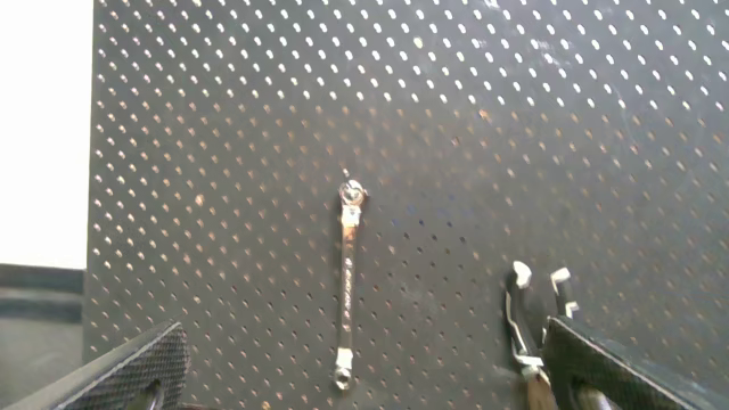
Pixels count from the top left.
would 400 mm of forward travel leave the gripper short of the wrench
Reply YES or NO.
NO
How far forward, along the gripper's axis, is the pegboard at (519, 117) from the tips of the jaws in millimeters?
271 mm
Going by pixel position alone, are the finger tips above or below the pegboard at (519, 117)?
below
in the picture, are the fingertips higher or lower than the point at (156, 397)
higher
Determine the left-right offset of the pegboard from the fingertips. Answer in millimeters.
right by 130 mm
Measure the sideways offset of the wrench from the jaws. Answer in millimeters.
left by 19 mm
